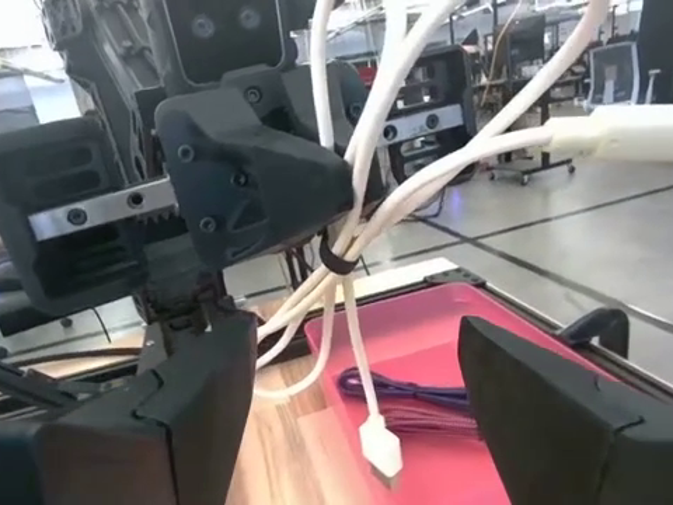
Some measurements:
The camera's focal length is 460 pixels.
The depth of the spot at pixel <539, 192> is 4365 millimeters.
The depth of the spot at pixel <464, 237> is 3538 millimeters.
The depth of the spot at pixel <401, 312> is 516 millimeters.
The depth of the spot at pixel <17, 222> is 146 millimeters.
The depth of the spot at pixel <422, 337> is 517 millimeters.
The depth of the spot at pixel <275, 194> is 122 millimeters.
